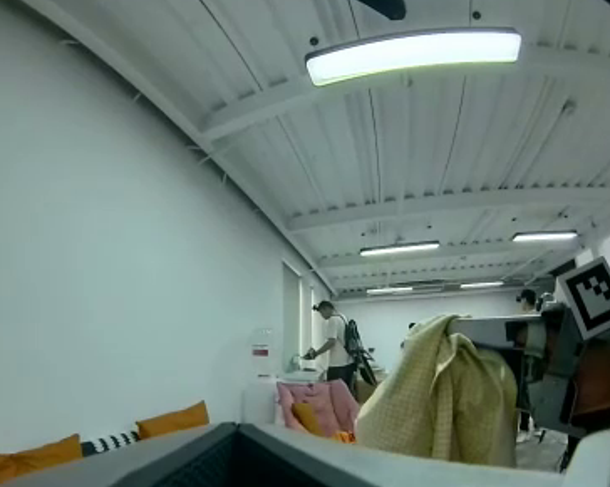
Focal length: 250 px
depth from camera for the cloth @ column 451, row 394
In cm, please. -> 23 cm.
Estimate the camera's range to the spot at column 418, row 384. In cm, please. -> 24 cm.
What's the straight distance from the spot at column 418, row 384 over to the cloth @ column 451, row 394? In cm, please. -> 4 cm.
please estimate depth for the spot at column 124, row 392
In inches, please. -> 36 in.
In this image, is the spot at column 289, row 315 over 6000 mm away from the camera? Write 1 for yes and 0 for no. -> 0
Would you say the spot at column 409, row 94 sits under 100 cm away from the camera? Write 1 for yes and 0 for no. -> 0
